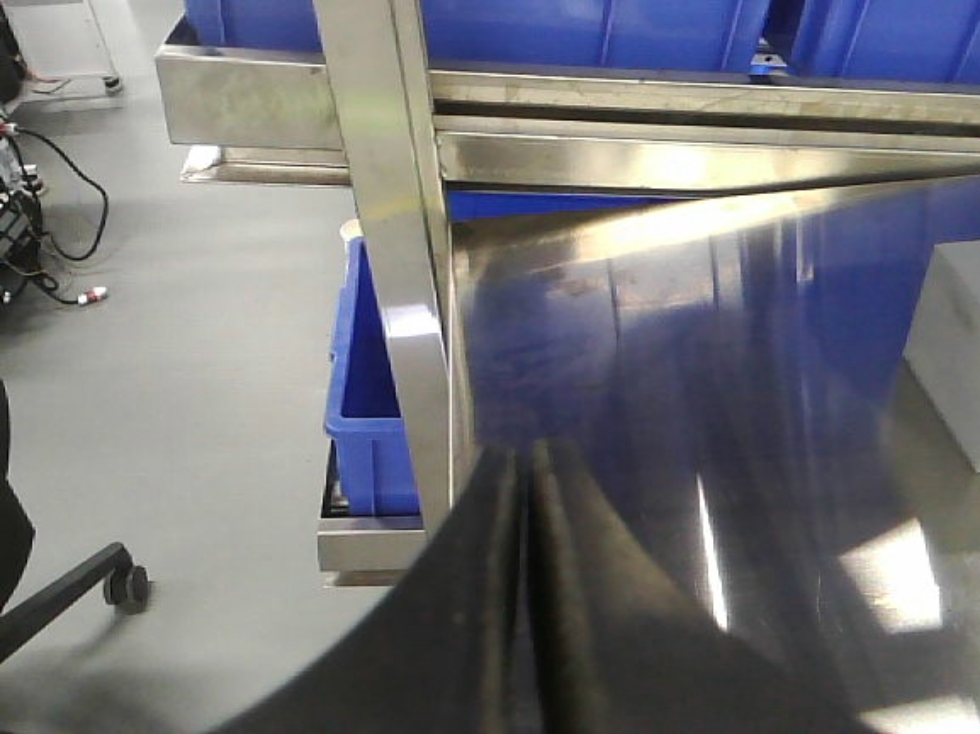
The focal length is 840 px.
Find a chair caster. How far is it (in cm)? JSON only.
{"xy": [126, 588], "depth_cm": 128.3}
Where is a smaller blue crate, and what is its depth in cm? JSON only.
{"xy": [364, 423], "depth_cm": 86.2}
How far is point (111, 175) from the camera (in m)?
2.477
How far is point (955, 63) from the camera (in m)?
0.645
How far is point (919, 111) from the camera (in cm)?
66.1
